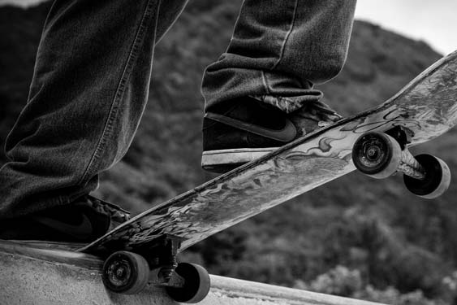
Would you say the black sneaker at pixel [255, 129] is wider than 5.3 cm?
Answer:
yep
